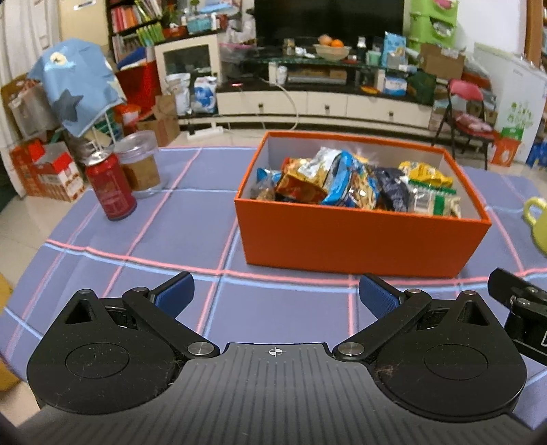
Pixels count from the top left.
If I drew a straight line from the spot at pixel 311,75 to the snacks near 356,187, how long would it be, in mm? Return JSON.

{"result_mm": 1436}

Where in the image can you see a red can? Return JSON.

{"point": [111, 187]}

